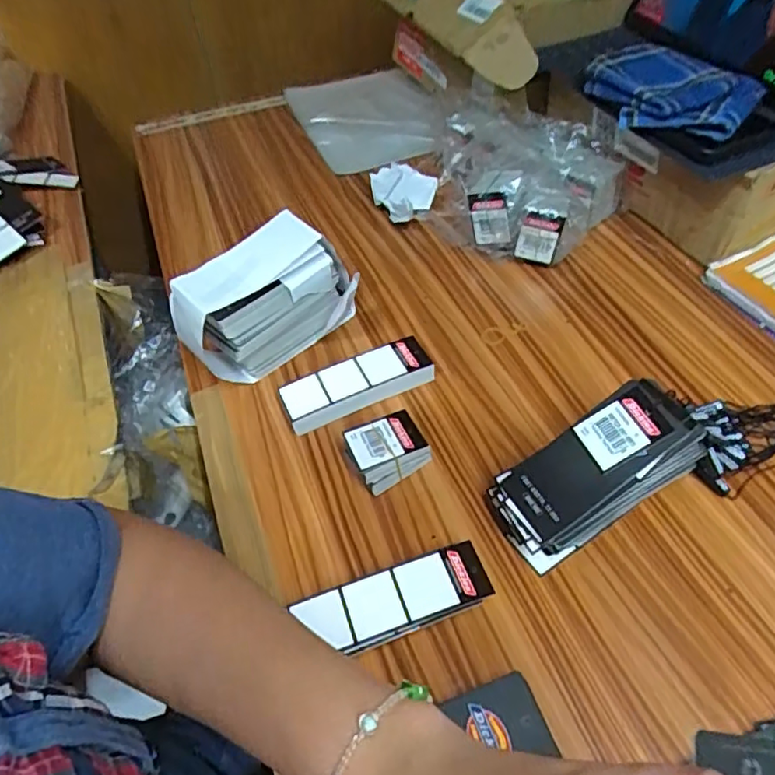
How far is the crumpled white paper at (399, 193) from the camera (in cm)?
63.2
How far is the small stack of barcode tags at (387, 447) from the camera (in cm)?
43.3
